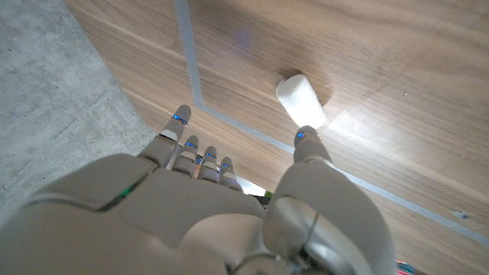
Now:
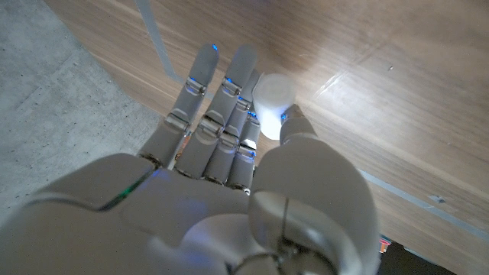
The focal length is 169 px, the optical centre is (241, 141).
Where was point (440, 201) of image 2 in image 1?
[464, 217]
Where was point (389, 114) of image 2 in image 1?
[406, 133]
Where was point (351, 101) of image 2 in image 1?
[371, 123]
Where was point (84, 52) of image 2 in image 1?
[117, 88]
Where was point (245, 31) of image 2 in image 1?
[279, 69]
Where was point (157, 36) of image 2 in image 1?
[196, 74]
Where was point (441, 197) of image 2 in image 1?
[464, 212]
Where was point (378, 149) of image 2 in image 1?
[397, 166]
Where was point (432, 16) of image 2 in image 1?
[435, 55]
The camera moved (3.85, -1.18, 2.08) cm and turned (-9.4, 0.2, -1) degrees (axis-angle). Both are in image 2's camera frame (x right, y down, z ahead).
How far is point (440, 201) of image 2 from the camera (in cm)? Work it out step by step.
Match in image 1: (464, 217)
Lens distortion: small, but non-square pixels can throw off triangulation
Depth ≈ 22.5 cm
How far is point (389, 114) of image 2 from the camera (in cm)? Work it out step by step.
Match in image 1: (406, 133)
Lens distortion: small
With the camera's turn undone = (406, 133) rotated by (9.4, -0.2, 1) degrees = (409, 108)
Shift in x = 409 − 389 = 20 px
Pixels from centre = 409 − 241 = 168 px
Depth = (focal length × move right − pixels from centre × move ahead) ÷ shift = (169 × 3.85 − 168 × 2.08) ÷ 20 = (650.65 − 349.44) ÷ 20 = 301.21 ÷ 20 = 15.1 cm
